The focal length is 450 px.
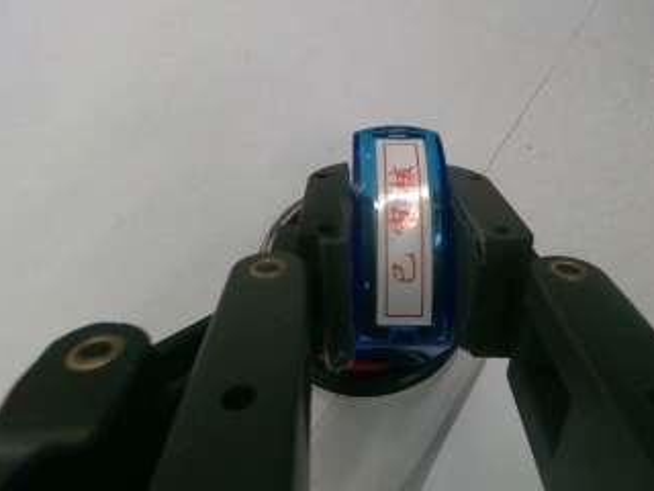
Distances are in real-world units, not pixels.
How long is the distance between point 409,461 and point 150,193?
0.124 m

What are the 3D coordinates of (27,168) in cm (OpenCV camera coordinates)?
(-10.6, -2.7, 16.6)

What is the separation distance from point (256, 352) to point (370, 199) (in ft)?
0.167

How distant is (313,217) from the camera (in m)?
0.090

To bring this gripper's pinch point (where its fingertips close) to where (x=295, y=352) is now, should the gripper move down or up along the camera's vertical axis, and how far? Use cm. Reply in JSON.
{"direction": "down", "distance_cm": 1.9}

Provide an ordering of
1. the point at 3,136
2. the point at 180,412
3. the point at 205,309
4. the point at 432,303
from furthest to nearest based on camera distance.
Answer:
the point at 3,136, the point at 205,309, the point at 432,303, the point at 180,412

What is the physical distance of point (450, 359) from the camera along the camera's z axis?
0.139 m

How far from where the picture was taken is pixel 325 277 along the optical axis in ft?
0.282

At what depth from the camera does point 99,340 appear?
0.066m

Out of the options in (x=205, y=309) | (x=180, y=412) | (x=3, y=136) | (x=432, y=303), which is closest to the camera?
(x=180, y=412)

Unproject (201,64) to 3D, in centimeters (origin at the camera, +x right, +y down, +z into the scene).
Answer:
(-5.0, -7.2, 18.1)

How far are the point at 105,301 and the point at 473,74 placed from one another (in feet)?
0.530

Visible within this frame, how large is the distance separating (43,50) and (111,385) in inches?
7.06

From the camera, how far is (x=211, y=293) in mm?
149

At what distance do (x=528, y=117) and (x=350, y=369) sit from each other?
0.122 meters

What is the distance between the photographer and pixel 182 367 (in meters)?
0.075

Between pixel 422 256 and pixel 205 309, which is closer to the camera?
pixel 422 256

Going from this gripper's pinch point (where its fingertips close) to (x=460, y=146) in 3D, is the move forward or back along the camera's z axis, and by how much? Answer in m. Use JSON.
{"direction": "forward", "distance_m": 0.060}

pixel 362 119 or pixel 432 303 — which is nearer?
pixel 432 303

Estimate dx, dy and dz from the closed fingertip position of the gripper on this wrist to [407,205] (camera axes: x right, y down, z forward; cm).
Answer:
(0.5, -0.4, -0.8)

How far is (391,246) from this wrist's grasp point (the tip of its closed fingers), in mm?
10

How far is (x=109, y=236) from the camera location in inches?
6.17

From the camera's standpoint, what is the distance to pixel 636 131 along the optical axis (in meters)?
0.169

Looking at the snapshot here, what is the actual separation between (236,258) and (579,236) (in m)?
0.123

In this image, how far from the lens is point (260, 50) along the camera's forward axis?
18.4 centimetres

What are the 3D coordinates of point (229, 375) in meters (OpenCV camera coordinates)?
(-0.012, 0.016, 0.057)

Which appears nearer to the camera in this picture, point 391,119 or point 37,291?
point 37,291
